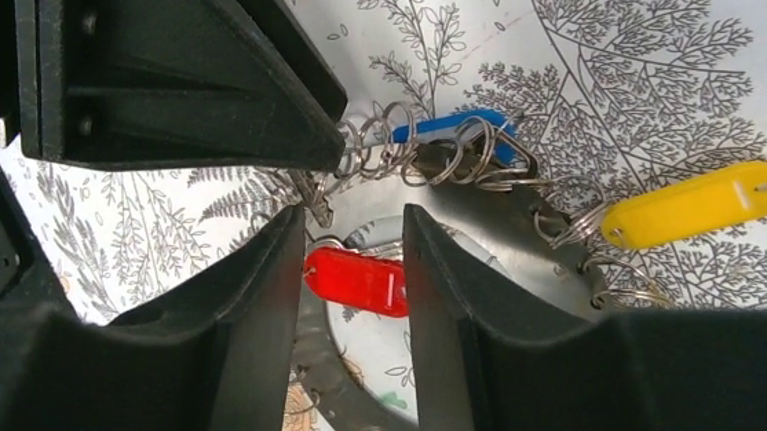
Relative to the red tag, the yellow key is on the right in the image.
In terms of distance from the viewer, the red tag is, compared with the yellow key, farther.
For the red tag versus the yellow key in the camera frame, the vertical direction is down.
